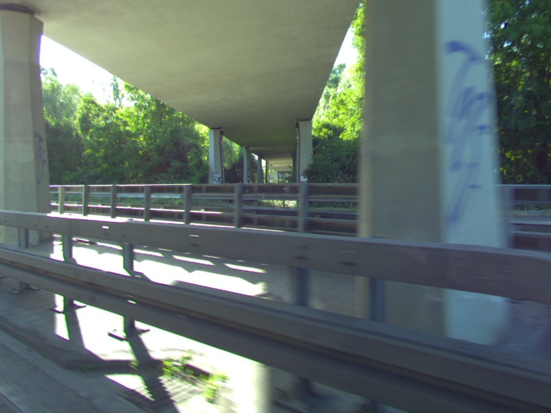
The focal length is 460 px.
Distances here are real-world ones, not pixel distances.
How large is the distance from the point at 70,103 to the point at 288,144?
38.3 m

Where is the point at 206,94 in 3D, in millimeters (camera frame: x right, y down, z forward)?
(-3241, -5089, 21107)

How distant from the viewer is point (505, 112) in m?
22.1

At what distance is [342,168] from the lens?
28.6 metres

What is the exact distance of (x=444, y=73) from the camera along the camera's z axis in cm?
324

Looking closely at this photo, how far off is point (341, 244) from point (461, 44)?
5806 mm

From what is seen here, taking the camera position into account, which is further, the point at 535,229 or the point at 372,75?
the point at 535,229

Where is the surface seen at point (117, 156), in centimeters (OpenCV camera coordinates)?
(-1404, -433, 4032)

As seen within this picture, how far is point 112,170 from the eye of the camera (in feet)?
136

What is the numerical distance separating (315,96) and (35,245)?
632 inches

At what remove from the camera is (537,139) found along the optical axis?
2269 centimetres

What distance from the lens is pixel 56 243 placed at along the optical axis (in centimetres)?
951

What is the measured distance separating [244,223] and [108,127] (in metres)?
37.4

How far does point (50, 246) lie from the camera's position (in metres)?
9.39

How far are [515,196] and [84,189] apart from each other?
18.0 meters

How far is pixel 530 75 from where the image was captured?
80.1 feet

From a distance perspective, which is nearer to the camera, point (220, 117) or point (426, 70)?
point (426, 70)

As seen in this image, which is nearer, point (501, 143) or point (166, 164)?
point (501, 143)

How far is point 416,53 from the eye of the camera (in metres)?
3.35

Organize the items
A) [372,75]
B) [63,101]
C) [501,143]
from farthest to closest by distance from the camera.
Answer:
1. [63,101]
2. [501,143]
3. [372,75]

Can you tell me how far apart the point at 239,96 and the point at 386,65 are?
63.3ft

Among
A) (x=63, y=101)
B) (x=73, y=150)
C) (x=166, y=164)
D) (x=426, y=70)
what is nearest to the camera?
(x=426, y=70)

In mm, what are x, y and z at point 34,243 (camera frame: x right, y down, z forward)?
(-5051, 740, 9641)
